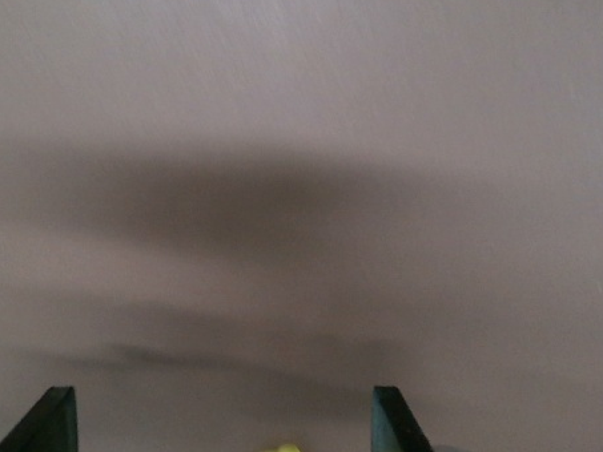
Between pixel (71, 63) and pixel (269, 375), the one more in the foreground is pixel (71, 63).
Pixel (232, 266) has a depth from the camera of 186 mm.
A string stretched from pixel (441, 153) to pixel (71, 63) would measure 129 mm.
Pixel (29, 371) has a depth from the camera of 187 mm.
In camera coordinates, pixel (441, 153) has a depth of 184 mm.
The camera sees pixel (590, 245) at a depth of 200 mm.
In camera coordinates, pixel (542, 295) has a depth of 203 mm.
